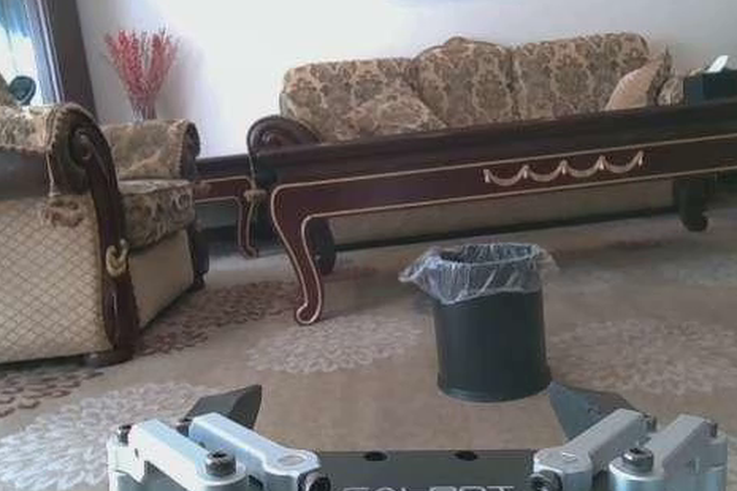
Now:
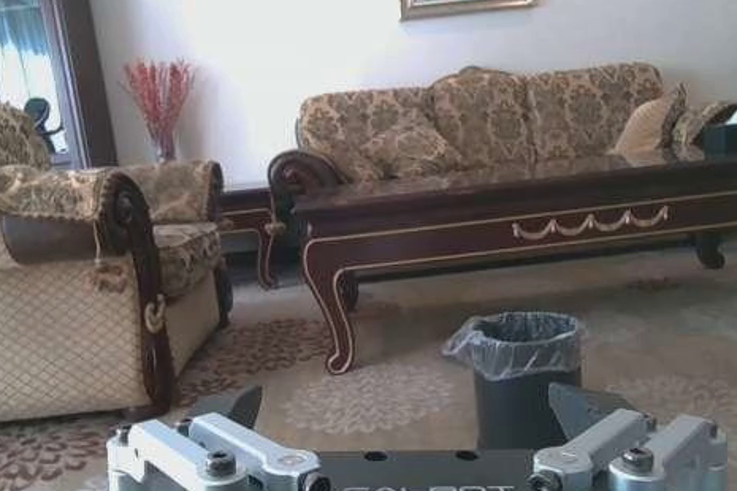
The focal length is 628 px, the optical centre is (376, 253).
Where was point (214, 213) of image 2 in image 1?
[190, 174]
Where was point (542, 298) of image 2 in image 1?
hidden
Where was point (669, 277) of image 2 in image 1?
[651, 239]
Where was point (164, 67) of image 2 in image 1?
[145, 37]
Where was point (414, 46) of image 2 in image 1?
[398, 18]
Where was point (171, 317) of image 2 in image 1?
[136, 265]
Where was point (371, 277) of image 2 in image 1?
[350, 245]
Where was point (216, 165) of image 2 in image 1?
[191, 125]
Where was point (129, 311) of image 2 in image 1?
[88, 253]
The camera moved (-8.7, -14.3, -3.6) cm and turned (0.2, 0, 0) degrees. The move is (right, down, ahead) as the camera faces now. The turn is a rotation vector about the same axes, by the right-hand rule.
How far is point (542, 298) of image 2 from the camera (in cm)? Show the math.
Match in image 1: hidden, so can't triangulate
Depth ~ 239.2 cm
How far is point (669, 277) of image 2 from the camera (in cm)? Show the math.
Match in image 1: (651, 239)
Lens distortion: small
With the camera's turn undone = (651, 239) rotated by (-0.2, 0, 0) degrees = (651, 241)
Shift in y = 241 - 277 = -36 px
Pixels from centre = 241 - 253 = -12 px
Depth = (focal length * move down - pixels from centre * move ahead) / shift = (628 * (-14.3) - (-12) * (-3.6)) / (-36) = (-8980.4 - 43.2) / (-36) = -9023.6 / (-36) = 250.7 cm
